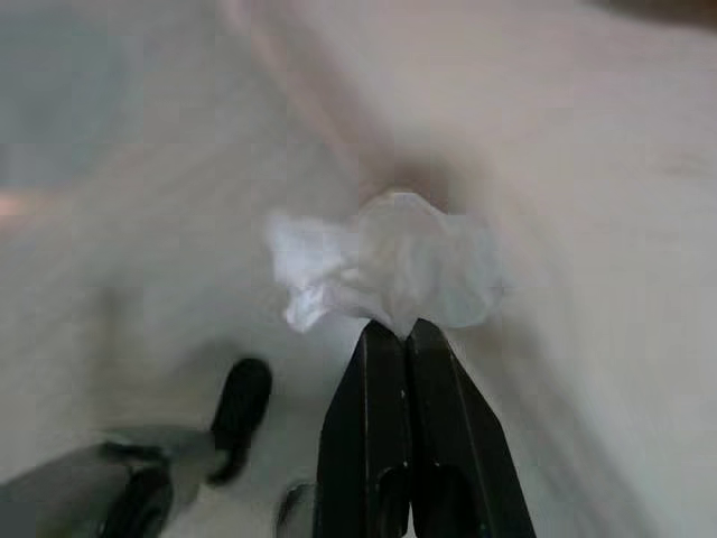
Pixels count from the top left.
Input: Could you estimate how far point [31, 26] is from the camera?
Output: about 0.814 m
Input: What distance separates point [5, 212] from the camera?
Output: about 0.794 m
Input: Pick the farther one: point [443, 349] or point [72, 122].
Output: point [72, 122]
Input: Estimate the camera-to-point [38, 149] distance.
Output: about 0.794 m
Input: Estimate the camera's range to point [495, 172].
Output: about 0.193 m
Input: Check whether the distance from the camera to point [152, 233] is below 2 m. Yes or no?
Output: yes
